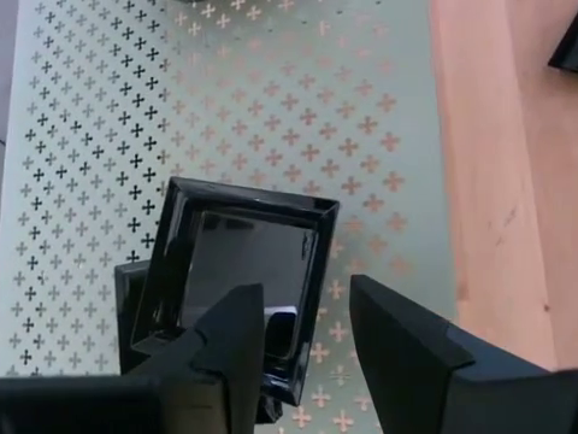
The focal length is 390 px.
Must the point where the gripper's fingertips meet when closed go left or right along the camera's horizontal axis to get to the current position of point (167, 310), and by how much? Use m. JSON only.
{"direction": "left", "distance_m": 0.048}

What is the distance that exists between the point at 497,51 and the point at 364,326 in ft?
0.936

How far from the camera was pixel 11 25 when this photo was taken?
169.7 cm

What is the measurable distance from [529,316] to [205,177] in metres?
0.231

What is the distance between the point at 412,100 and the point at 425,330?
0.108m

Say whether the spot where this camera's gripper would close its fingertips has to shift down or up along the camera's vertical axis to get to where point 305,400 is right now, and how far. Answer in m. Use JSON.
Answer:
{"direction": "down", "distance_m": 0.050}

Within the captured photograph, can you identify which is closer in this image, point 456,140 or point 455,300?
point 455,300

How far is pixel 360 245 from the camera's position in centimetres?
15.2

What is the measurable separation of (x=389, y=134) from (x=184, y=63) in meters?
0.107

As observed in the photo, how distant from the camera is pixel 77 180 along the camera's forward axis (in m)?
0.198

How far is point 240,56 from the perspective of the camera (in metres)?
0.182

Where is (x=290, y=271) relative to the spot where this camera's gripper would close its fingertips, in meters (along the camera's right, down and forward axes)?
(-0.003, -0.002, 0.020)

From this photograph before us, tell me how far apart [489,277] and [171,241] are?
0.228 metres

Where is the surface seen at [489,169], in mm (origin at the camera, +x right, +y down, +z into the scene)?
(142, -34, 285)

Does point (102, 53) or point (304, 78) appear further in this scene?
point (102, 53)

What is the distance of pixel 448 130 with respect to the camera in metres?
0.297

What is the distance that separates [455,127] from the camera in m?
0.296

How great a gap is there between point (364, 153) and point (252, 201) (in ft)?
0.175

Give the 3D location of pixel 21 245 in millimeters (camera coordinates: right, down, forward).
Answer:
(-145, 15, 202)

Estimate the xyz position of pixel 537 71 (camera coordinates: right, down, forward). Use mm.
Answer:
(176, -103, 286)

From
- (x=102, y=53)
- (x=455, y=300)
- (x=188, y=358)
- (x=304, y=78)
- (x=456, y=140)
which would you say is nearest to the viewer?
(x=188, y=358)

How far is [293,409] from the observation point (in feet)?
0.488

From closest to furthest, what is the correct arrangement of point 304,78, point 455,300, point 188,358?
point 188,358, point 455,300, point 304,78

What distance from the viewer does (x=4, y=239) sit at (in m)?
0.205

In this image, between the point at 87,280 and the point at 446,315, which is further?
the point at 87,280

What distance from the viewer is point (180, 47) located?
19.3cm

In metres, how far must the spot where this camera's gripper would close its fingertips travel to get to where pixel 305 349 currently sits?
0.022
